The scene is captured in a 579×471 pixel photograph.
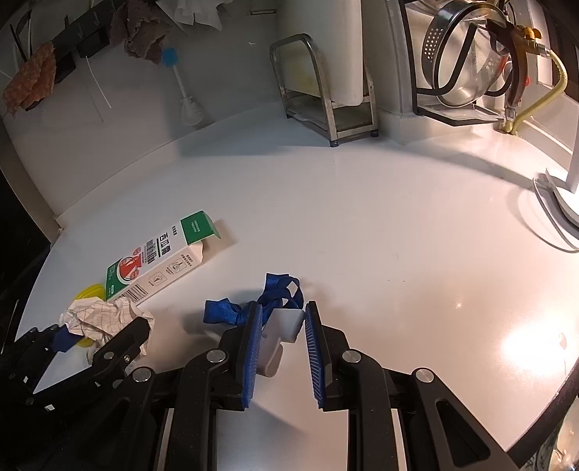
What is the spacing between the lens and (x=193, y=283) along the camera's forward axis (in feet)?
0.634

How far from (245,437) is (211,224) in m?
0.175

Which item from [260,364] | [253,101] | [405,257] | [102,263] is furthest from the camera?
[253,101]

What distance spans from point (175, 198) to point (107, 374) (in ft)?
0.966

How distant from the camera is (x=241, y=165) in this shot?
34.8cm

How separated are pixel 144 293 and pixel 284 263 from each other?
0.131 m

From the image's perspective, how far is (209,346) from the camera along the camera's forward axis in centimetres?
14.7

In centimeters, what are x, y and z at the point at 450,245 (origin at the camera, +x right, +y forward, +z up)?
(13.0, 16.4, -0.5)

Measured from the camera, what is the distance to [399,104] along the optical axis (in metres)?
0.275

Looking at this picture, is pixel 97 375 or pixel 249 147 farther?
pixel 249 147

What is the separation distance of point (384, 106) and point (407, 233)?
21.9 centimetres

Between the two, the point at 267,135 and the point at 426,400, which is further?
the point at 267,135

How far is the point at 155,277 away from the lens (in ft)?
0.606

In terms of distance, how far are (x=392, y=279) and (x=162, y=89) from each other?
512 mm

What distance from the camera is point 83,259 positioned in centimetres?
28.3

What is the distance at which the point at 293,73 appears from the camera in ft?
1.156

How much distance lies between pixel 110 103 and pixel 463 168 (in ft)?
2.060

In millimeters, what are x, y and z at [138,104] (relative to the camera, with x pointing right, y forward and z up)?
(-306, 374, 279)

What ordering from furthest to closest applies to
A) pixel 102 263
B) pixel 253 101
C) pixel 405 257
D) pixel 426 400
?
1. pixel 253 101
2. pixel 102 263
3. pixel 405 257
4. pixel 426 400

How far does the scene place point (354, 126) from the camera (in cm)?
31.5

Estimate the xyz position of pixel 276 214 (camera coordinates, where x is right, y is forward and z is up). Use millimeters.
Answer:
(-12, 236, 20)

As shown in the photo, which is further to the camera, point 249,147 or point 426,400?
point 249,147

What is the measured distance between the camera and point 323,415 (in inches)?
4.04
